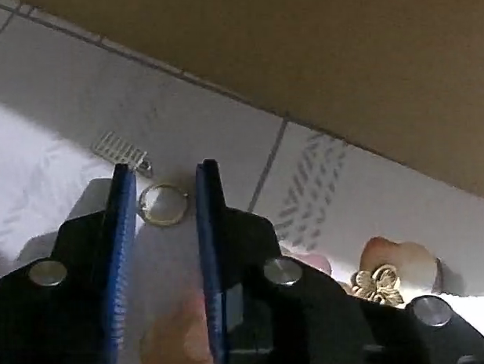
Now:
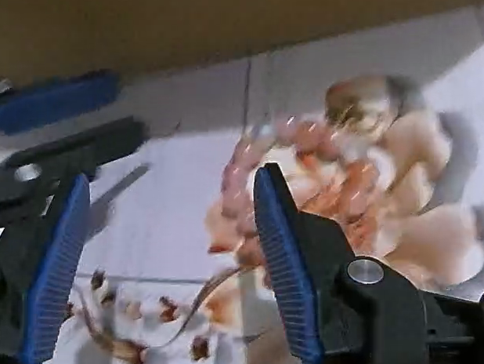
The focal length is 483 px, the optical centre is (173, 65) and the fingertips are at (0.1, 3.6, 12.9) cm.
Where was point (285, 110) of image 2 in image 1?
[313, 227]
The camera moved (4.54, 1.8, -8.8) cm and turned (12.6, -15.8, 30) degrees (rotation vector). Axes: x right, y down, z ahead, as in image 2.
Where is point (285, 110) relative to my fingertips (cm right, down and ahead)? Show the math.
In image 1: (313, 227)
Lens distortion: significant, but it mostly cancels in the depth
Corrected for the turn = (313, 227) rotated by (-12.6, 15.8, -30) degrees = (607, 229)
Parallax in x = 607 − 285 = 322 px
Pixels from centre = 607 − 173 = 434 px
Depth = (focal length × move right − pixels from centre × move ahead) / parallax = (483 × 4.54 − 434 × (-8.8)) / 322 = (2192.82 − (-3819.2)) / 322 = 6012.02 / 322 = 18.7 cm
Right of the camera = (x − centre x) × depth / focal length = (285 − 173) × 18.7 / 483 = 4.3 cm
Down from the camera = (y − centre y) × depth / focal length = (110 − 65) × 18.7 / 483 = 1.7 cm
From the fingertips = (right, down, depth) − fingertips = (4.3, 1.7, 18.7) − (0.1, 3.6, 12.9) = (4.2, -1.9, 5.8) cm
If I closed now, would that point be between the fingertips? no
